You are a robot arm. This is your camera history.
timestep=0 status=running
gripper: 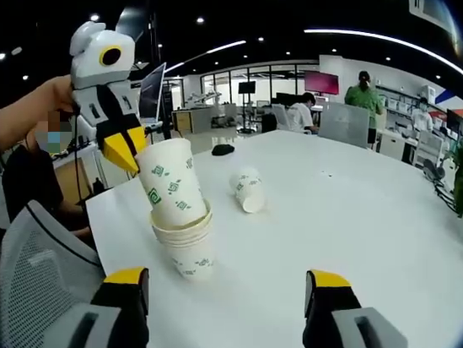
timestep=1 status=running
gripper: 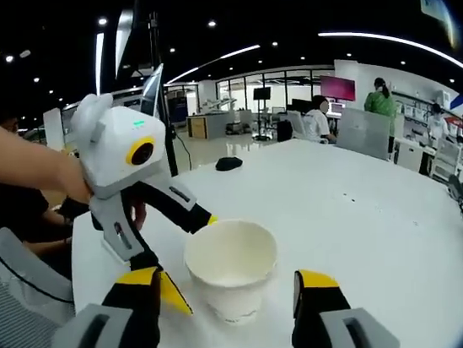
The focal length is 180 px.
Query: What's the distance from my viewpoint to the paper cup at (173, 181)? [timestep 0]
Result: 16.3 centimeters.
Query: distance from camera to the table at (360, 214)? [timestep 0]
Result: 32.3 centimeters.
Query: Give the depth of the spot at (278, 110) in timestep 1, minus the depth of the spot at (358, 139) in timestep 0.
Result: 375.8 centimeters.
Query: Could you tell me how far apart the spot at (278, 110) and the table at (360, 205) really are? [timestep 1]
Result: 512.0 centimeters.
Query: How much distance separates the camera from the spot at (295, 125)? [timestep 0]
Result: 223.1 centimeters.
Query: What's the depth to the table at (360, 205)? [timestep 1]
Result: 35.4 centimeters.
